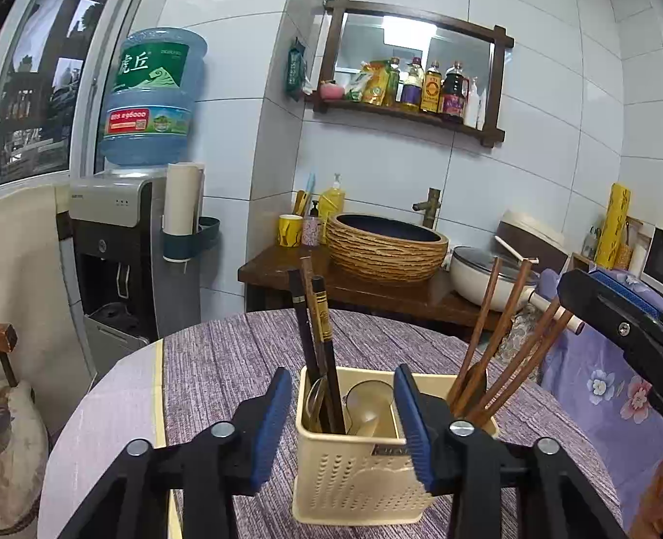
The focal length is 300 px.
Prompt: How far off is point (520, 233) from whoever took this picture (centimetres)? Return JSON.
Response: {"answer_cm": 86.5}

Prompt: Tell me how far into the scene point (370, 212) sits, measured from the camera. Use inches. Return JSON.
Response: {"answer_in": 45.3}

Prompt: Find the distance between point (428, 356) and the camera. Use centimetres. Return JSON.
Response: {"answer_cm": 51.8}

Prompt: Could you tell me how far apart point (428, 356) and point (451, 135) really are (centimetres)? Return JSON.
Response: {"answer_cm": 88.8}

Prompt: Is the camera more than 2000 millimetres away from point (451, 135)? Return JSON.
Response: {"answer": false}

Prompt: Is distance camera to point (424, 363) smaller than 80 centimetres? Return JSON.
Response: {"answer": true}

